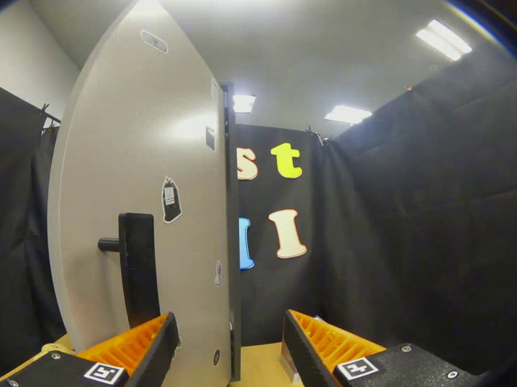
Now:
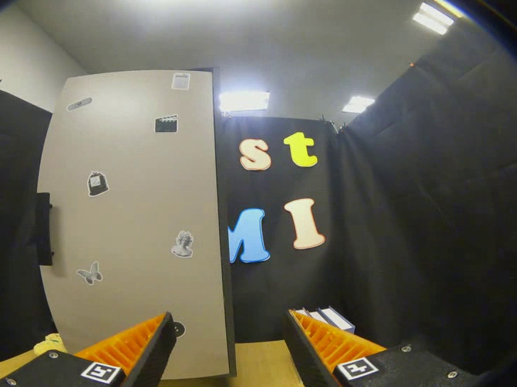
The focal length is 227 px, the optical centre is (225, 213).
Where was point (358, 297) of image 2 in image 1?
[336, 305]
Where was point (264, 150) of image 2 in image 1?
[251, 159]
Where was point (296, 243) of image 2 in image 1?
[280, 253]
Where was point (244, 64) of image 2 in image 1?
[234, 68]
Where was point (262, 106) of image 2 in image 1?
[246, 110]
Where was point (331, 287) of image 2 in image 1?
[310, 295]
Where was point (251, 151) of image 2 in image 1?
[239, 160]
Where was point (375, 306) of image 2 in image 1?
[352, 312]
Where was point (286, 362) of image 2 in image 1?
[274, 365]
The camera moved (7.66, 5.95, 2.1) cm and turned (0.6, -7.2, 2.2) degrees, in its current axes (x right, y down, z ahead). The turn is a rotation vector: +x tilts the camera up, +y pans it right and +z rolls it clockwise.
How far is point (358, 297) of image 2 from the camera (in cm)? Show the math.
Same point in image 1: (336, 305)
Lens distortion: too large to triangulate
Depth by eye ≈ 84.3 cm
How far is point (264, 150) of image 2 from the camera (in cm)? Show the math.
Same point in image 1: (251, 159)
Lens distortion: too large to triangulate
Depth by eye ≈ 123.3 cm
